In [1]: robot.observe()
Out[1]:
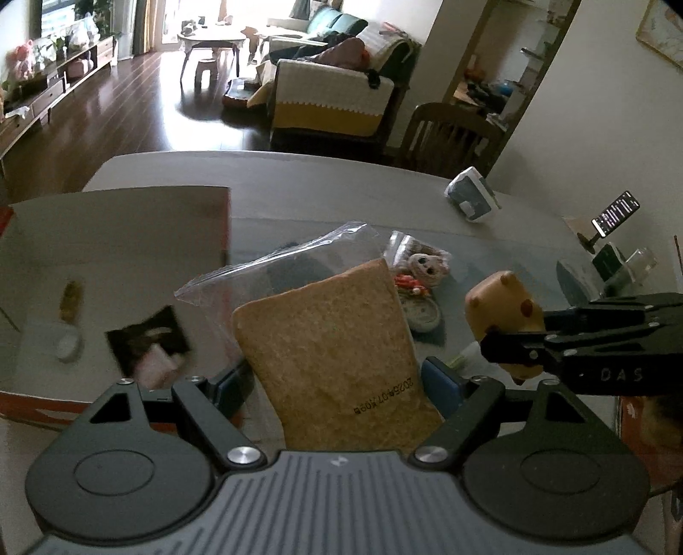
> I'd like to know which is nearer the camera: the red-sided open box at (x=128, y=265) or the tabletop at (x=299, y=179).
Of the red-sided open box at (x=128, y=265) and the tabletop at (x=299, y=179), nearest the camera position is the red-sided open box.
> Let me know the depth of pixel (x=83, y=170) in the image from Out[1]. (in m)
Pixel (x=83, y=170) in the image from Out[1] is at a depth of 1.408 m.
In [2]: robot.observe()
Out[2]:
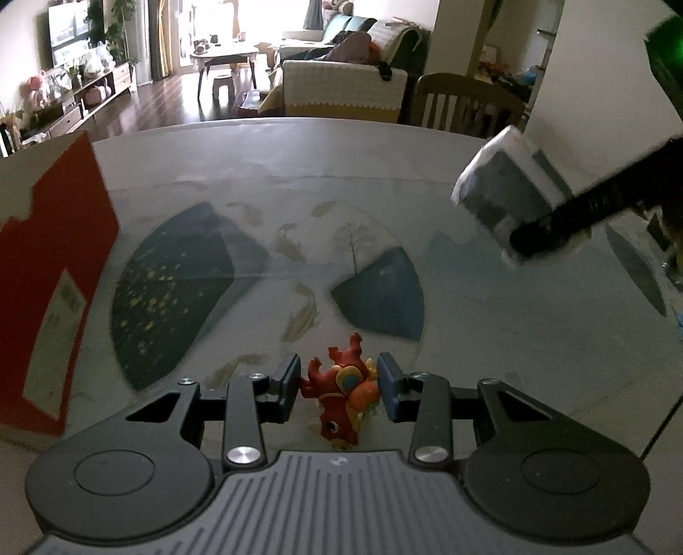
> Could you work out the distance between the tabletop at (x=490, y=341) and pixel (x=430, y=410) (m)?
The Euclidean distance from the tabletop at (x=490, y=341) to pixel (x=430, y=410) measures 0.157 m.
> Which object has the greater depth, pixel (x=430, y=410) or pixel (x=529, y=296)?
As for pixel (x=430, y=410) and pixel (x=529, y=296), the farther away is pixel (x=529, y=296).
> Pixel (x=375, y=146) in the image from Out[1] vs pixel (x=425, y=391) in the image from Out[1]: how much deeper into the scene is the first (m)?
The extra depth of pixel (x=375, y=146) in the image from Out[1] over pixel (x=425, y=391) in the image from Out[1] is 1.875 m.
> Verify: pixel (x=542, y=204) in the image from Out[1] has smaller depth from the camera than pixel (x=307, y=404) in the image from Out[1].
no
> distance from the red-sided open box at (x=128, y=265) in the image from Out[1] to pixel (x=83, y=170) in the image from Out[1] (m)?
As the crow flies, the red-sided open box at (x=128, y=265) in the image from Out[1] to pixel (x=83, y=170) in the image from Out[1] is 1.847 m.
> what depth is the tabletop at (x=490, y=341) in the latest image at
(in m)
The z-distance from the camera to the tabletop at (x=490, y=341) in the latest image is 0.217 m.
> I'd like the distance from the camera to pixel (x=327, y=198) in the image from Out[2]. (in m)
Along the camera's viewing axis, pixel (x=327, y=198) in the image from Out[2] is 0.308 m out.
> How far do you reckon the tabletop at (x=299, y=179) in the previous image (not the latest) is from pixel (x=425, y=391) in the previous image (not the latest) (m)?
The direct distance between the tabletop at (x=299, y=179) in the previous image (not the latest) and pixel (x=425, y=391) in the previous image (not the latest) works out to 0.448 m.
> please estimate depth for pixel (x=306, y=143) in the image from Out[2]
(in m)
From where the picture was taken, pixel (x=306, y=143) in the image from Out[2] is about 0.387 m away.
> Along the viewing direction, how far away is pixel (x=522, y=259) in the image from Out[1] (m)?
Pixel (x=522, y=259) in the image from Out[1] sits 0.553 m from the camera.
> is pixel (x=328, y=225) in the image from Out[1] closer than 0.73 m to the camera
yes
